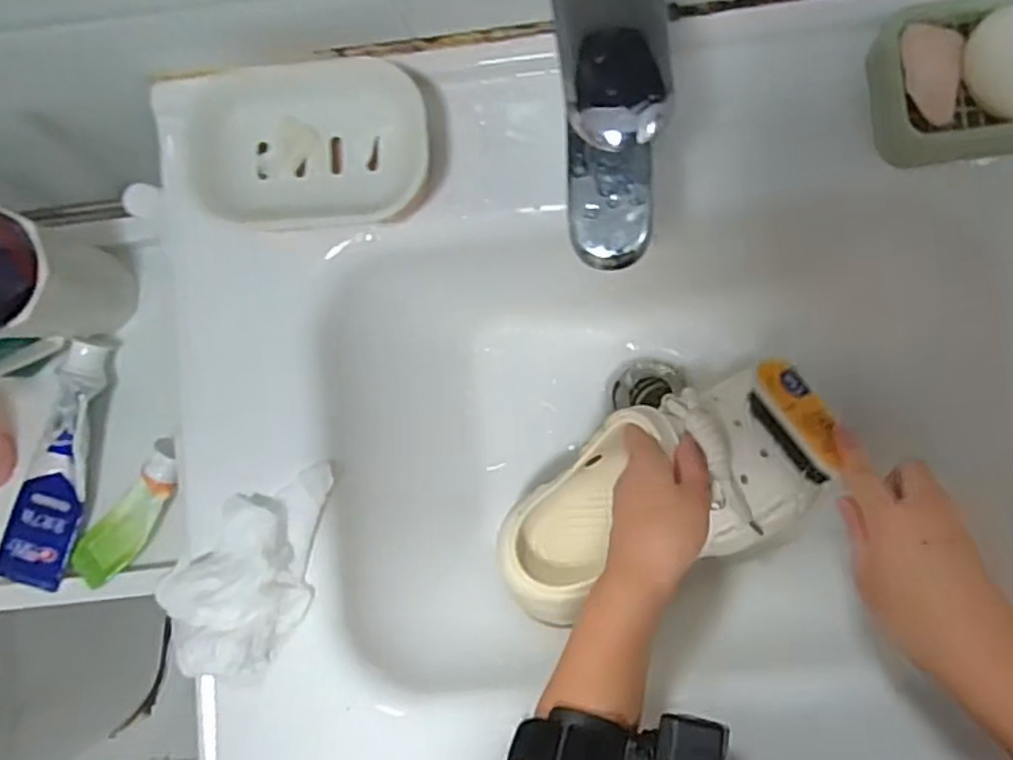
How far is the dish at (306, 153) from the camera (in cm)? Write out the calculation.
Opposite edges: (184, 142), (430, 142)
True size ≈ 15.3 cm
Size in pixels = 430 − 184 = 246 px
Focal length ≈ 740 px
Distance from the camera = focal length × true size ÷ size in pixels = 740 × 15.3 ÷ 246 = 46.0 cm
